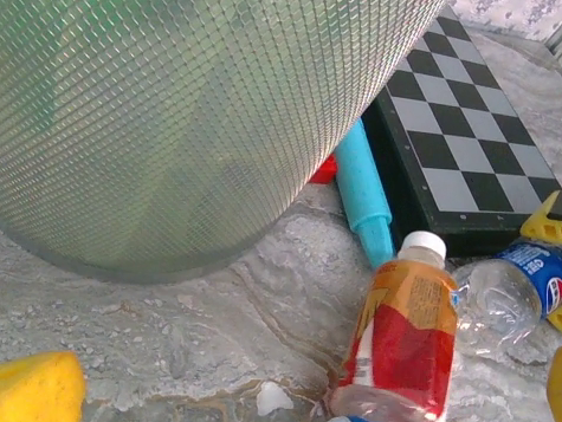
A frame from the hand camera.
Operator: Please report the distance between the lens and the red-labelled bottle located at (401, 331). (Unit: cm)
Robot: The distance from the camera to the red-labelled bottle located at (401, 331) is 25.2 cm.
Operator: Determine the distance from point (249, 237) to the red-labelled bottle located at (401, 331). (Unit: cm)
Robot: The straight-line distance between point (249, 237) and the red-labelled bottle located at (401, 331) is 10.2 cm.
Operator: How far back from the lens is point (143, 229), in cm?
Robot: The camera sees point (143, 229) at a depth of 22.1 cm.
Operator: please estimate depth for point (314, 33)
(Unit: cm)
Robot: Seen from the camera, point (314, 33) lies at a depth of 13.4 cm.
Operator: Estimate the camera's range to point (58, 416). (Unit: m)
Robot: In this image, the depth of point (58, 416) is roughly 0.089 m.
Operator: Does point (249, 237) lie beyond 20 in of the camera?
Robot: No
